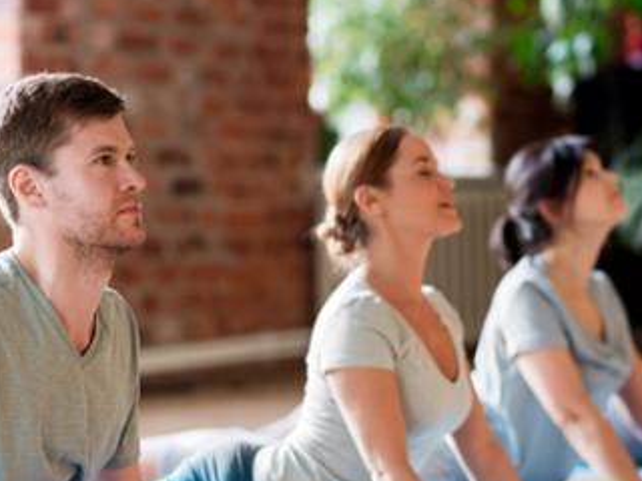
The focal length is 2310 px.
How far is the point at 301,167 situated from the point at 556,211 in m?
3.79

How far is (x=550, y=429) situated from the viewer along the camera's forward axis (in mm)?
4406

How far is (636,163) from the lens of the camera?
28.1 ft

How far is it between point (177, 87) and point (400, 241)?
3.90m

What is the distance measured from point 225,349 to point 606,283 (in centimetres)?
332

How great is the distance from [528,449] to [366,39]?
4028 mm

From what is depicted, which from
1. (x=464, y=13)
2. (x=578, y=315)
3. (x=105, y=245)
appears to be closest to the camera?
(x=105, y=245)

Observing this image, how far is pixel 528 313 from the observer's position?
14.0ft

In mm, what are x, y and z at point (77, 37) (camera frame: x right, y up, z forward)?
(-736, 615, 7016)

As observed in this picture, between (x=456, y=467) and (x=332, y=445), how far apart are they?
3.03 feet

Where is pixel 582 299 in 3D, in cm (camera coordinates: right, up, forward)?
(50, -11, 439)

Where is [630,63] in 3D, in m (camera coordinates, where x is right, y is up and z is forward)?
(1.19, 0.68, 8.86)

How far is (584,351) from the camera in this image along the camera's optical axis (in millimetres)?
4332

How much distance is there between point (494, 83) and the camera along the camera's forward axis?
8977mm

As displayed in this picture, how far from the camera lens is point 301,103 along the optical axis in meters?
8.05

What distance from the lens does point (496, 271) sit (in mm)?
8955

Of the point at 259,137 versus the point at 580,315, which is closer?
the point at 580,315

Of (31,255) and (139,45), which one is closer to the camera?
(31,255)

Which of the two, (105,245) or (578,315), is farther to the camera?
(578,315)

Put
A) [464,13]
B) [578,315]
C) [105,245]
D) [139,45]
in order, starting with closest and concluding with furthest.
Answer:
[105,245], [578,315], [139,45], [464,13]

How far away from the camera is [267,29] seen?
7.86 meters

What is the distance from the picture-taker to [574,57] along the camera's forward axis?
8152 mm

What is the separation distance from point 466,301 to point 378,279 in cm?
516
